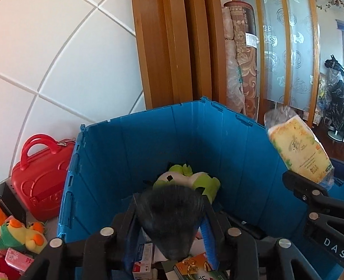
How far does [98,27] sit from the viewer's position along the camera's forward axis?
0.534 m

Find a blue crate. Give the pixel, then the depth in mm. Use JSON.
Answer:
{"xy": [198, 138], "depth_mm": 564}

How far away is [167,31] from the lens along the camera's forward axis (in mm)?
604

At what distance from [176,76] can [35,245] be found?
784 millimetres

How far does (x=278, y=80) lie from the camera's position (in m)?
0.981

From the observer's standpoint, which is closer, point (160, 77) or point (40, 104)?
point (40, 104)

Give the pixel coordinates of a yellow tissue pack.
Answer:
(299, 147)

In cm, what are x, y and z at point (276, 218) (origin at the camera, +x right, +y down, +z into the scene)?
(22.7, 16.3, 29.5)

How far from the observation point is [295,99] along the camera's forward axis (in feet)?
3.131

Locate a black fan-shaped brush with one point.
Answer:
(169, 215)

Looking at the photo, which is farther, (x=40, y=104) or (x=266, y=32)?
(x=266, y=32)

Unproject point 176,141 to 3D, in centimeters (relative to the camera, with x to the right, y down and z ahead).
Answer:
(1.3, 0.3, 57.0)

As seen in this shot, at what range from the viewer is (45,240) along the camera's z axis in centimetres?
35.6

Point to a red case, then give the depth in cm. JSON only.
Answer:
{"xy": [42, 178], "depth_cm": 43.0}

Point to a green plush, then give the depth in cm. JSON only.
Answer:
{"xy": [189, 178], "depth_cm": 50.1}

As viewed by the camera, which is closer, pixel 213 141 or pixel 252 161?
pixel 252 161

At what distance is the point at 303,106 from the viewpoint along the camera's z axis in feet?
3.049

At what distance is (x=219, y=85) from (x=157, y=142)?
49.1 centimetres

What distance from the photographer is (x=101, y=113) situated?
0.667m

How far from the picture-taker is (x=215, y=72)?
80.3cm

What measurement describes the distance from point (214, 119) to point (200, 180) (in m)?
0.173

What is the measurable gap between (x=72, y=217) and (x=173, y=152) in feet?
1.392
